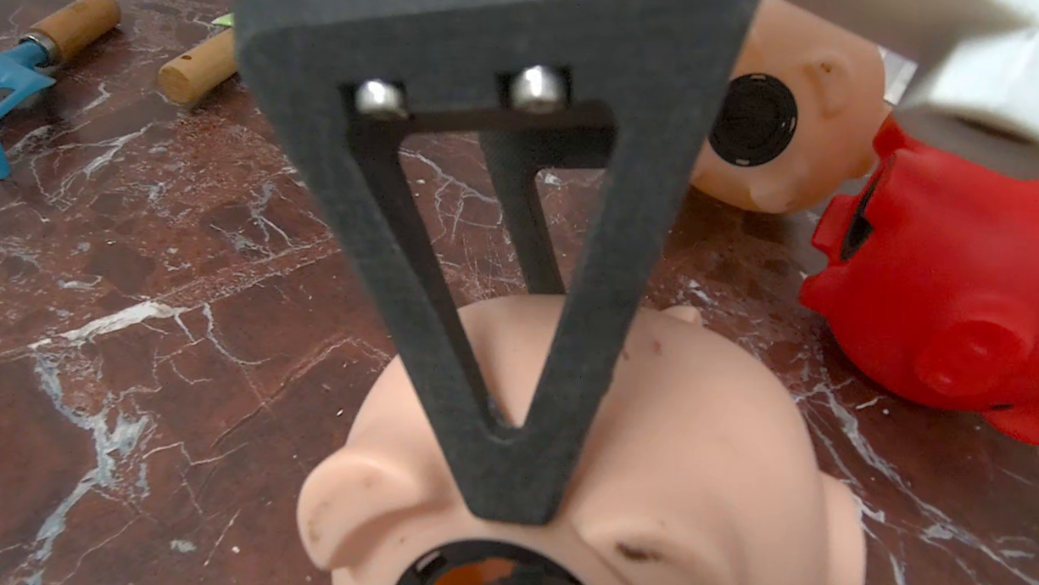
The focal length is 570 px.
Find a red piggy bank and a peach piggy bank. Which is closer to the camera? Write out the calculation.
Red piggy bank: at (988, 283), depth ≈ 20.1 cm
Peach piggy bank: at (705, 531), depth ≈ 8.8 cm
Depths: 8.8 < 20.1
Answer: peach piggy bank
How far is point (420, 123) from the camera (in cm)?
8.0
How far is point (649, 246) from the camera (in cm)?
7.4
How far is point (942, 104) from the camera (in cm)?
10.1
